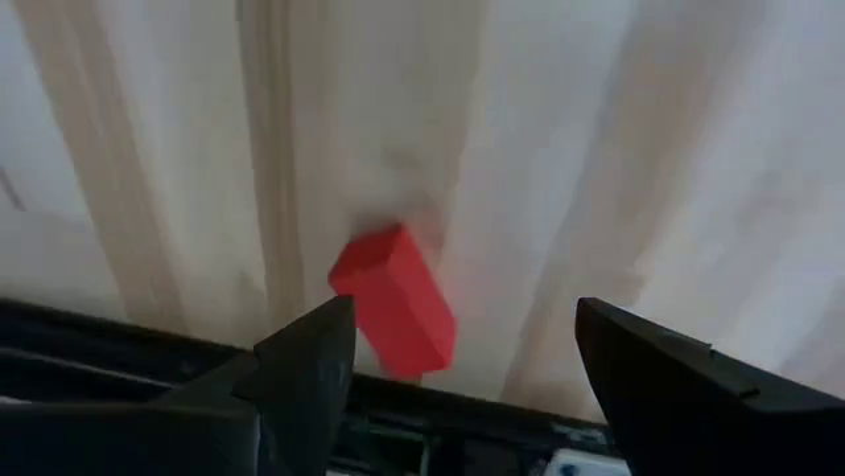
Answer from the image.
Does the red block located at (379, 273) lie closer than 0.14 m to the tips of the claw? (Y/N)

Y

